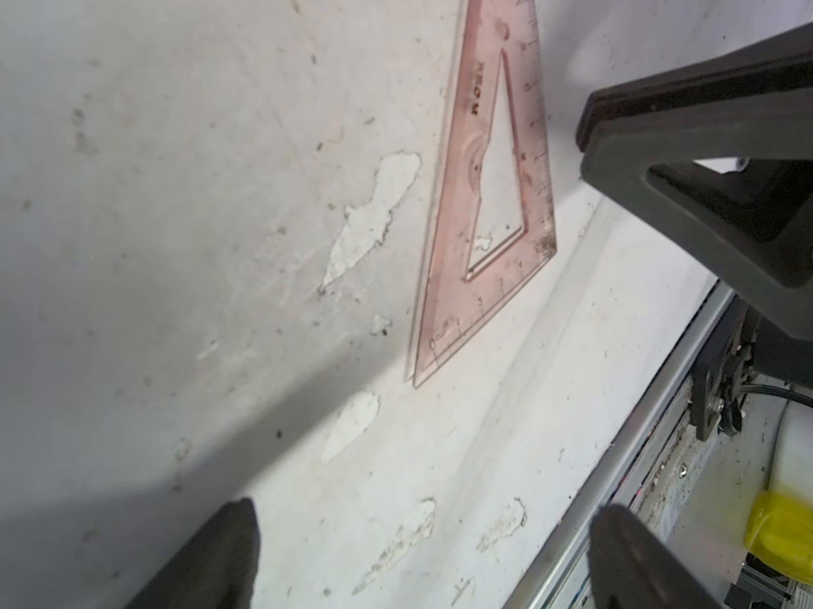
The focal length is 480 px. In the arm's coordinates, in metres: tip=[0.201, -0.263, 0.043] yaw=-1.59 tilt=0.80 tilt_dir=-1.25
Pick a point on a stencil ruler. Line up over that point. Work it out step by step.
Stencil ruler: at (491, 243)
Where the gripper would land: (346, 461)
Gap right in the image ≈ 0.050 m
Gap up in the image ≈ 0.044 m
Image right, in the arm's axes = (cos(yaw), sin(yaw)) = (cos(-1.59), sin(-1.59)) = (-0.019, -1.000)
Image up, in the arm's axes = (-sin(yaw), cos(yaw)) = (1.000, -0.019)
Move = gap right * image right + gap up * image up = 0.050 * (-0.019, -1.000) + 0.044 * (1.000, -0.019) = (0.043, -0.051) m
Target = tip + move = (0.201, -0.263) + (0.043, -0.051) = (0.244, -0.314) m
Distance to move = sqrt(0.043^2 + (-0.051)^2) = 0.067 m
Lined up already (within 0.02 m)? 0.067 >= 0.02, so no
